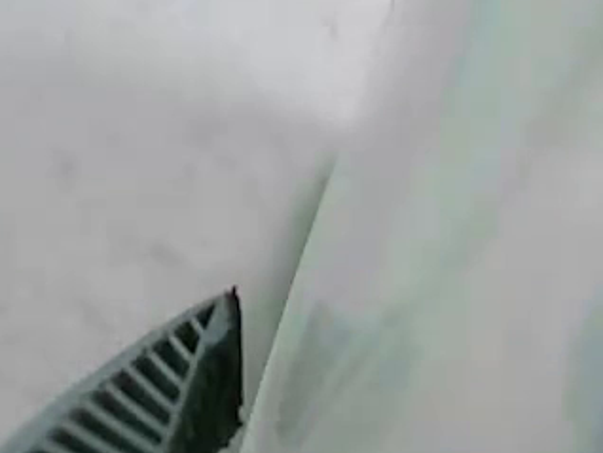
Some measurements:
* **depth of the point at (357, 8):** 22.6 centimetres
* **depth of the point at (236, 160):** 21.0 centimetres
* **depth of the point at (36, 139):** 20.8 centimetres
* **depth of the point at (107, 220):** 20.2 centimetres
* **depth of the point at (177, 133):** 21.1 centimetres
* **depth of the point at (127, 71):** 21.5 centimetres
